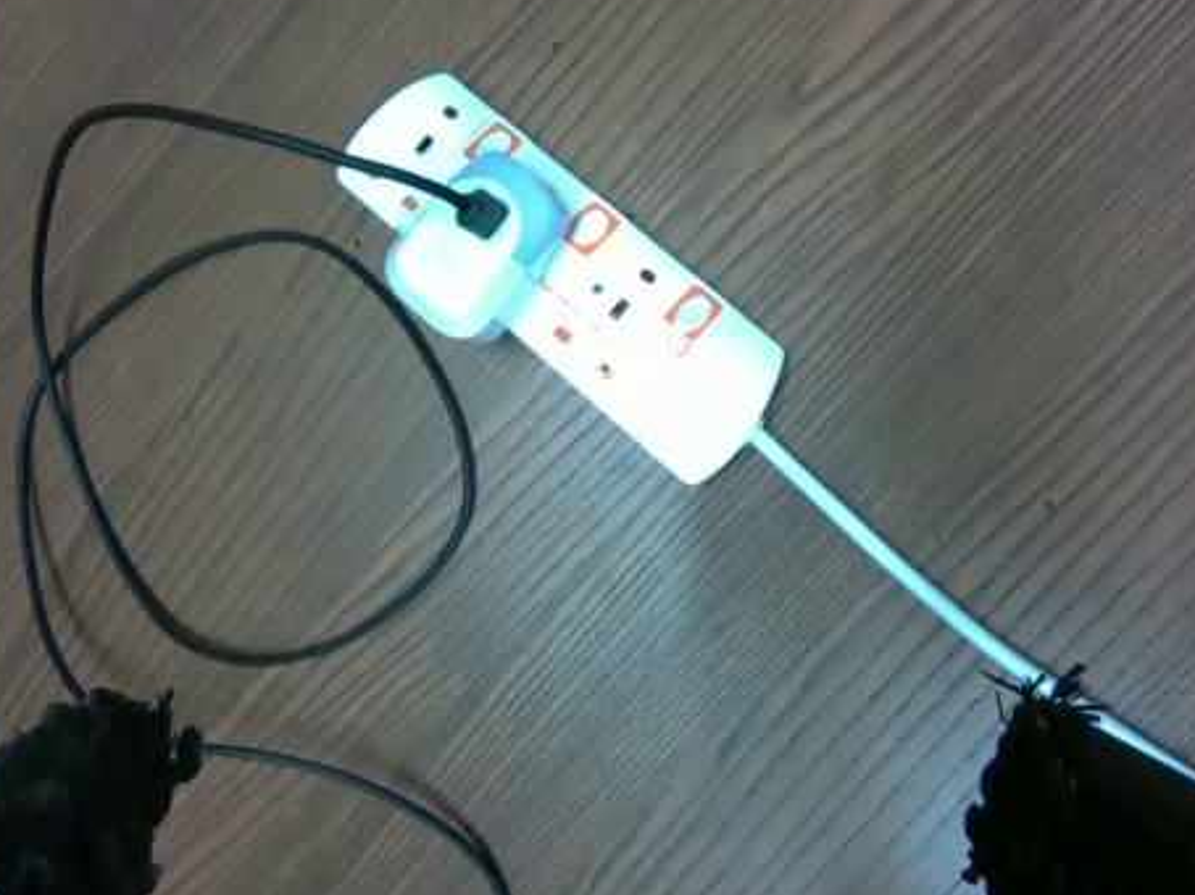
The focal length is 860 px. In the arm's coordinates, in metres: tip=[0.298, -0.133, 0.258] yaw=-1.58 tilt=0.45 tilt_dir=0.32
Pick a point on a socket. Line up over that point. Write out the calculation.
Socket: pixel (593, 293)
Spot straight below the gripper: (689, 508)
Offset right in the image ≈ -0.038 m
Offset up in the image ≈ 0.088 m
Image right, in the arm's axes = (cos(yaw), sin(yaw)) = (cos(-1.58), sin(-1.58)) = (-0.009, -1.000)
Image up, in the arm's axes = (-sin(yaw), cos(yaw)) = (1.000, -0.009)
Move = offset right · image right + offset up · image up = -0.038 · (-0.009, -1.000) + 0.088 · (1.000, -0.009) = (0.088, 0.037) m
Target = tip + move = (0.298, -0.133) + (0.088, 0.037) = (0.386, -0.096) m
Distance to move = √(0.088² + 0.037²) = 0.095 m
Already lined up (within 0.02 m)? 0.095 ≥ 0.02, so no
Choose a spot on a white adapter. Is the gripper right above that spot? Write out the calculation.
White adapter: pixel (456, 256)
Spot straight below the gripper: (689, 508)
Offset right in the image ≈ -0.085 m
Offset up in the image ≈ 0.097 m
Image right, in the arm's axes = (cos(yaw), sin(yaw)) = (cos(-1.58), sin(-1.58)) = (-0.009, -1.000)
Image up, in the arm's axes = (-sin(yaw), cos(yaw)) = (1.000, -0.009)
Move = offset right · image right + offset up · image up = -0.085 · (-0.009, -1.000) + 0.097 · (1.000, -0.009) = (0.098, 0.084) m
Target = tip + move = (0.298, -0.133) + (0.098, 0.084) = (0.396, -0.049) m
Distance to move = √(0.098² + 0.084²) = 0.129 m
Lined up (within 0.02 m)? 0.129 ≥ 0.02, so no
